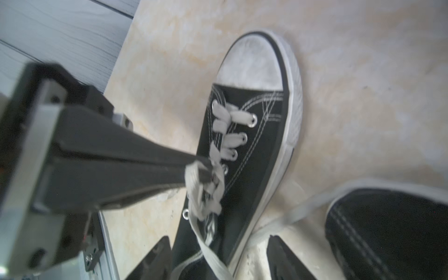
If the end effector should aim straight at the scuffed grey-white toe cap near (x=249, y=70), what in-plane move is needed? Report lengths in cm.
right 2.2 centimeters / up 8.3 centimeters
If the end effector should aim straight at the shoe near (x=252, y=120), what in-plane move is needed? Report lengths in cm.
right 2.4 centimeters / up 5.0 centimeters
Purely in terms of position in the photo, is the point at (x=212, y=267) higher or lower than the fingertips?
lower
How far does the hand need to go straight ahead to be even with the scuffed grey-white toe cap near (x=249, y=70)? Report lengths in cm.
approx. 8.1 centimeters
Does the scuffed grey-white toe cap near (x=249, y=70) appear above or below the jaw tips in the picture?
above
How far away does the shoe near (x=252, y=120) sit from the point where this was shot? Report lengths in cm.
approx. 12.5 centimeters
